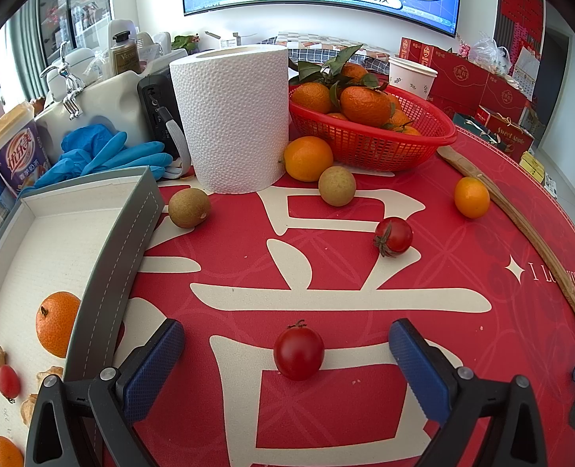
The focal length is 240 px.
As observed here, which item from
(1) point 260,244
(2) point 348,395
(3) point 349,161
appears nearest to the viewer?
(2) point 348,395

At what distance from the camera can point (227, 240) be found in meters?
0.146

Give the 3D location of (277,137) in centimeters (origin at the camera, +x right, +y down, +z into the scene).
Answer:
(-0.7, -6.6, 15.8)

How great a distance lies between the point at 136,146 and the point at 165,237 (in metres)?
0.101

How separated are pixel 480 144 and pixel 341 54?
0.285 m

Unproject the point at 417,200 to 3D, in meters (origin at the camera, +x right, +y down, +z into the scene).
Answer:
(0.103, -0.028, 0.173)

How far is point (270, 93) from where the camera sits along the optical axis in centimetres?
12.9

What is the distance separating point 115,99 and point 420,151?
0.847 ft

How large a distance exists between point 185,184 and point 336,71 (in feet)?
0.511

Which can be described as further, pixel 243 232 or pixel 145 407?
pixel 243 232

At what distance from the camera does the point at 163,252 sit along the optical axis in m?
0.140

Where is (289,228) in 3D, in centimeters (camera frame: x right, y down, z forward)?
(0.1, -0.3, 15.1)

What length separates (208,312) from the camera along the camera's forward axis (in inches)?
4.53

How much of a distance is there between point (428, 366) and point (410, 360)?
0.014 meters

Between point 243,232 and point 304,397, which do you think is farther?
point 243,232

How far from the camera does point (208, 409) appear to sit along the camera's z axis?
0.083 meters

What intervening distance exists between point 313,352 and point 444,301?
0.088 m

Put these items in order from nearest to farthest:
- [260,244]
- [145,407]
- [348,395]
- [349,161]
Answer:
1. [145,407]
2. [348,395]
3. [260,244]
4. [349,161]

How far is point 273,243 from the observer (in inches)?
5.67

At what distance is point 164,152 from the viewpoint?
0.199 meters

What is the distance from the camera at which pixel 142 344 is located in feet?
0.332

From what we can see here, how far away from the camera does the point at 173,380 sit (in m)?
0.091
